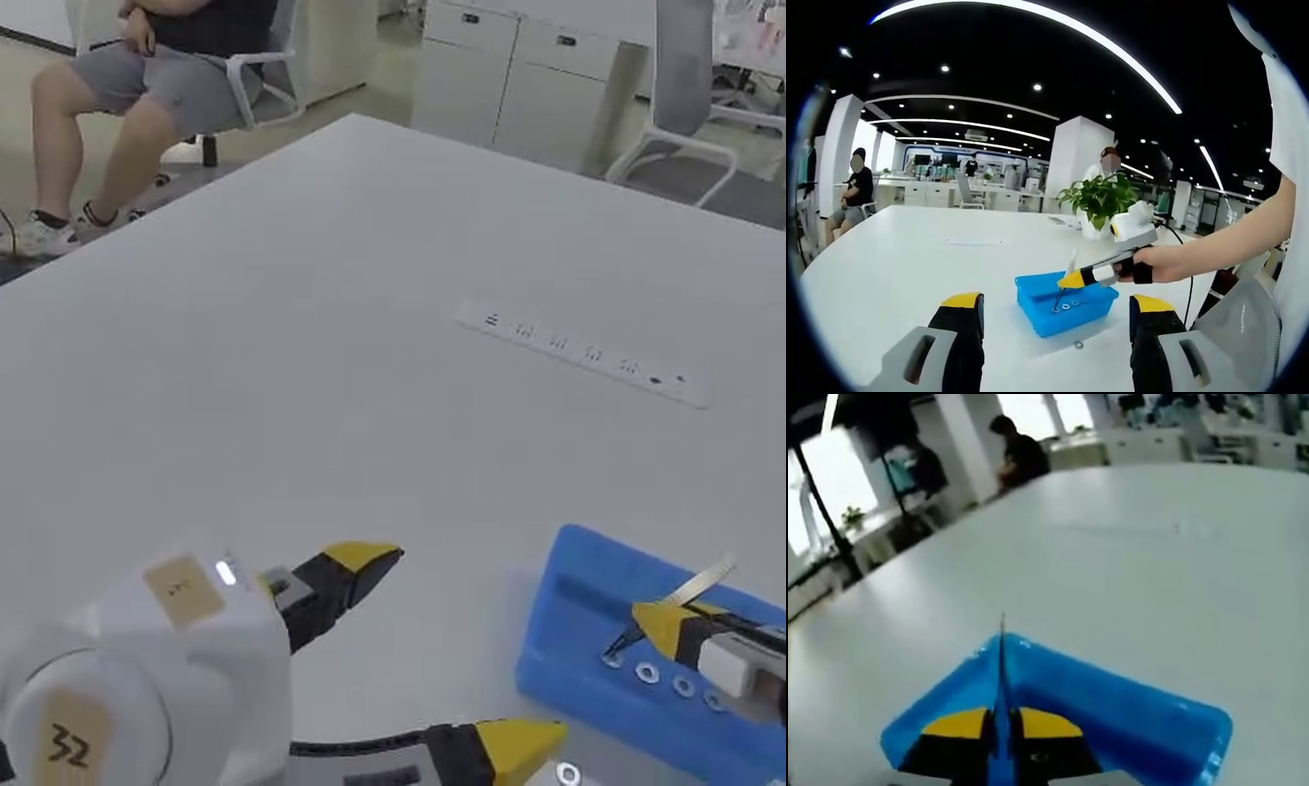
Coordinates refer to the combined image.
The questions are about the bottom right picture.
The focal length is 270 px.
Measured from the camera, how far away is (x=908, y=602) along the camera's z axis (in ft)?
1.331

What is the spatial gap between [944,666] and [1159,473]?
2.530 feet

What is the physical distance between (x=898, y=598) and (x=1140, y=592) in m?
0.408

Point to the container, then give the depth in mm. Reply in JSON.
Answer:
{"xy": [1136, 714], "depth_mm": 135}

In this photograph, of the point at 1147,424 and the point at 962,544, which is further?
the point at 1147,424

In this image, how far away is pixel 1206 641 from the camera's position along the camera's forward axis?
20.0 centimetres

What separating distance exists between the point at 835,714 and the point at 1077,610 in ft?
1.022

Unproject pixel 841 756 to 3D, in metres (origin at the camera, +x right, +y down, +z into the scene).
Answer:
(-0.190, 0.169, 0.159)

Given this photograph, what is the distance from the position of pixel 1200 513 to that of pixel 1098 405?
664.9 cm

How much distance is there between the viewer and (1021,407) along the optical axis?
4.347m

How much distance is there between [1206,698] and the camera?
158 millimetres

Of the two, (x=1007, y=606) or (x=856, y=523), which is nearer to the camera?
(x=1007, y=606)

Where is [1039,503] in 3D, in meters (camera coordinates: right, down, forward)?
(-0.020, -0.241, 0.715)

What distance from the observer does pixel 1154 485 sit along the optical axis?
0.600 m

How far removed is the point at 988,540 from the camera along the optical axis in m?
0.560

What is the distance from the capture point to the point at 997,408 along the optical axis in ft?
10.950

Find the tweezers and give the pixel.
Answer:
(1000,659)

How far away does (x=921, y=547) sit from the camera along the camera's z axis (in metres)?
0.691

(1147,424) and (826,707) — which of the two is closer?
(826,707)
